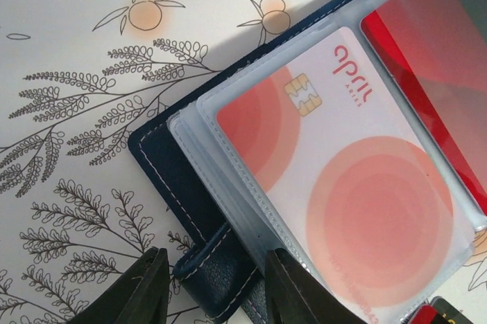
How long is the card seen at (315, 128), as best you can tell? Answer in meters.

0.085 meters.

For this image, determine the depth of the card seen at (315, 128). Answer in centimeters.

9.1 centimeters.

